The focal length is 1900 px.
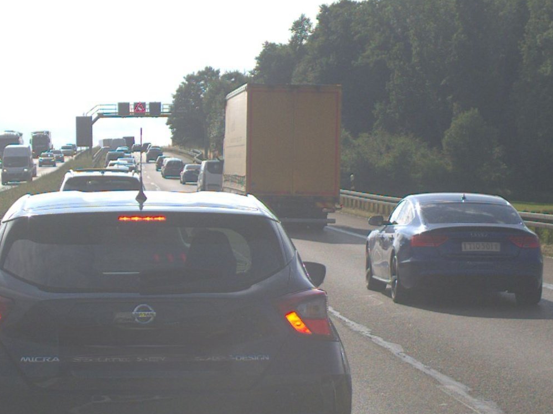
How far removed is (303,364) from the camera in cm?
761

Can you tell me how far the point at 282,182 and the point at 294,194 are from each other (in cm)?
48

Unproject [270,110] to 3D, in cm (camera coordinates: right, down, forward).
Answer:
(-17, -258, 5096)

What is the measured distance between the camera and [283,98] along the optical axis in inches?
2005

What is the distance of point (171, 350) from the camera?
741 centimetres

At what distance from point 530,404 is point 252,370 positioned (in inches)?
233

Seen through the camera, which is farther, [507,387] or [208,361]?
[507,387]

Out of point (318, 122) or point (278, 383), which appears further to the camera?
point (318, 122)

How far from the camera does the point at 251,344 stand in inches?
299

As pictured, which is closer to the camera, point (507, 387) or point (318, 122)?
point (507, 387)

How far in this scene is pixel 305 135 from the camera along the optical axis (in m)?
51.0

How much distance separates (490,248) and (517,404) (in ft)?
32.7

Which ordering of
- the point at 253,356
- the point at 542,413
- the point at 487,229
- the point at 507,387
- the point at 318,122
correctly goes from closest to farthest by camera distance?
the point at 253,356, the point at 542,413, the point at 507,387, the point at 487,229, the point at 318,122

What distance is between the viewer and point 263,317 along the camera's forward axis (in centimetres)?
761

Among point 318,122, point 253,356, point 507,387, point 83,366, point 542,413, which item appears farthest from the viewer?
point 318,122

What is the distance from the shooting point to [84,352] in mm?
7135

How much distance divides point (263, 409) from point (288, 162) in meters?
43.6

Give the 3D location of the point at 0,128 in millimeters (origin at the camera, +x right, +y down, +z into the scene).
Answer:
(-1108, -314, 7578)

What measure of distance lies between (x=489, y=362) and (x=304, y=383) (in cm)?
884

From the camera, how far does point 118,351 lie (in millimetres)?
7410

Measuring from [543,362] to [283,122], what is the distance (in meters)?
35.0

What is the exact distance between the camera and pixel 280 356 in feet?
25.2

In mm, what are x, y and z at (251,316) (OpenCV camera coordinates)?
(-99, 433, 7492)
